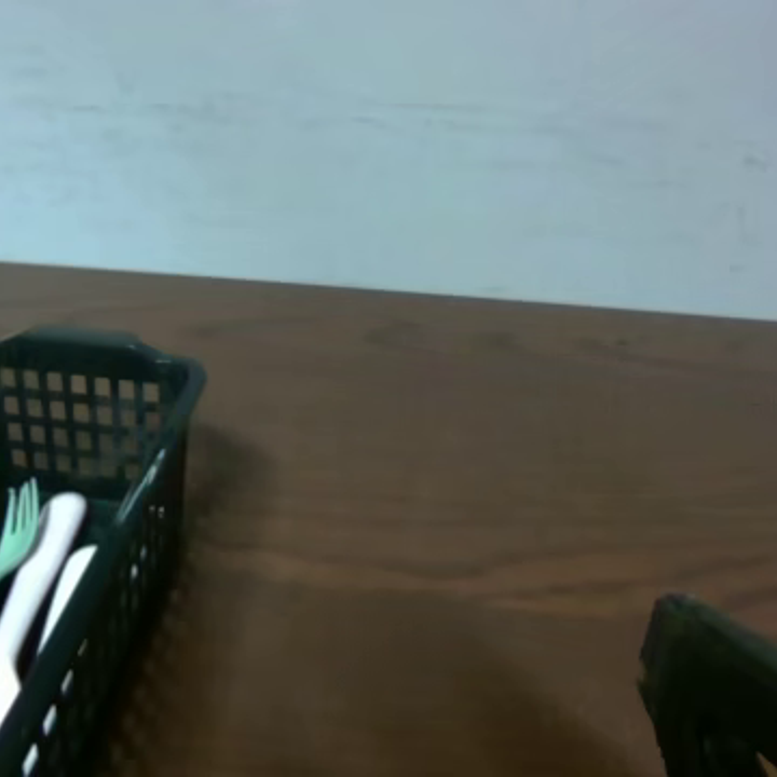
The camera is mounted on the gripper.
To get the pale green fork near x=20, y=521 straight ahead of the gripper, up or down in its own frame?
Down.
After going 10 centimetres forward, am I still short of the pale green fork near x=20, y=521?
Yes.
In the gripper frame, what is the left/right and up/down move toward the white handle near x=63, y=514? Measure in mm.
120 millimetres to the left, 125 millimetres down.
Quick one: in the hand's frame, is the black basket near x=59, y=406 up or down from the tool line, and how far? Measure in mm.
86 millimetres down.
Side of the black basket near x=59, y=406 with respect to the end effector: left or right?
Left.
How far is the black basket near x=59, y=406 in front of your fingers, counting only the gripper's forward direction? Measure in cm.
24.5 centimetres.
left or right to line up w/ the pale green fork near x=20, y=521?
Left.
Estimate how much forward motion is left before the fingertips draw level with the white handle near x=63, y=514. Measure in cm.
20.8 centimetres.
